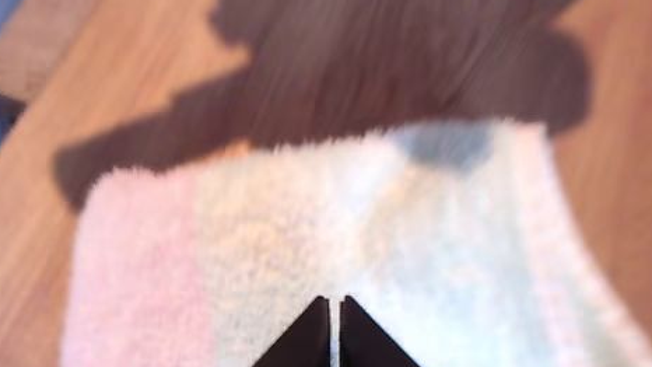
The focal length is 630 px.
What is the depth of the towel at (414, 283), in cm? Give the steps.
Physical size: about 15.0 cm
Endpoints: (73, 277), (610, 287)
Size in pixels = sqrt((610 - 73)^2 + (287 - 277)^2) = 537 px
Distance = focal length * physical size / size in pixels = 630 * 15.0 / 537 = 17.6 cm
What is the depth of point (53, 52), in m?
0.208
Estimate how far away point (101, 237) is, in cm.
17.5
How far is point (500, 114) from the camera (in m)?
0.203
